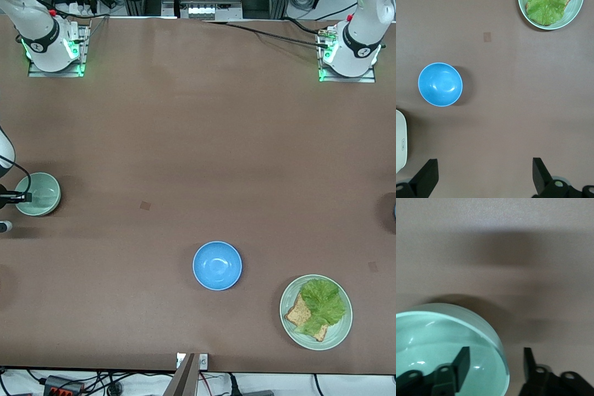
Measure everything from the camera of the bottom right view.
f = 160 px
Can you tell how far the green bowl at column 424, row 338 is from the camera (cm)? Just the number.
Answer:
17.9
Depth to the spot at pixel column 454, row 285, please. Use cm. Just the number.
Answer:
17.1
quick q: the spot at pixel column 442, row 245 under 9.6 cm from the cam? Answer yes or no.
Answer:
no
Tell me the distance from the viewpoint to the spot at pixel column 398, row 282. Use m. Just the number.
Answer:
0.176
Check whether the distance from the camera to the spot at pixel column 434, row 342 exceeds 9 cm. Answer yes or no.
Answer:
yes
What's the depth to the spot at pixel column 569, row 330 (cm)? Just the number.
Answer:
17.9
